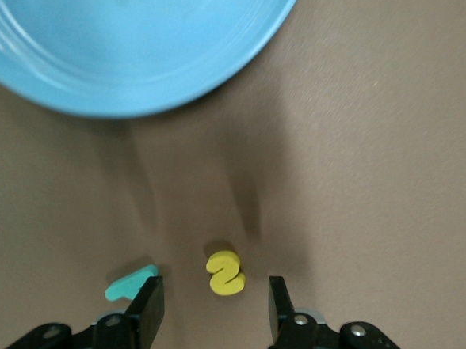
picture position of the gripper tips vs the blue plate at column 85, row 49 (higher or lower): Lower
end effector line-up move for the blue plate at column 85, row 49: Left by 2.8 inches; up by 5.1 inches
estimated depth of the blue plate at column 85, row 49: 6.4 inches
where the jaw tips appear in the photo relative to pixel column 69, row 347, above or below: Above
